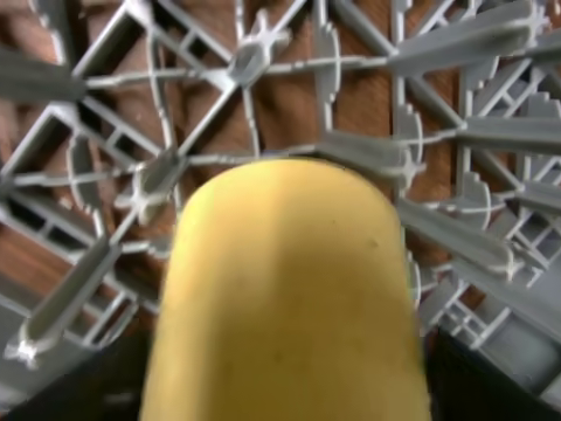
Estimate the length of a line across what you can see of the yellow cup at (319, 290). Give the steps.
Real size ≈ 6.1 cm
Edge pixels: (163, 290), (410, 290)
Size in the image = 410 − 163 = 247 px
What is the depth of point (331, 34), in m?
0.158
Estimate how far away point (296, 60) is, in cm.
17.7
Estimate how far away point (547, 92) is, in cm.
19.0
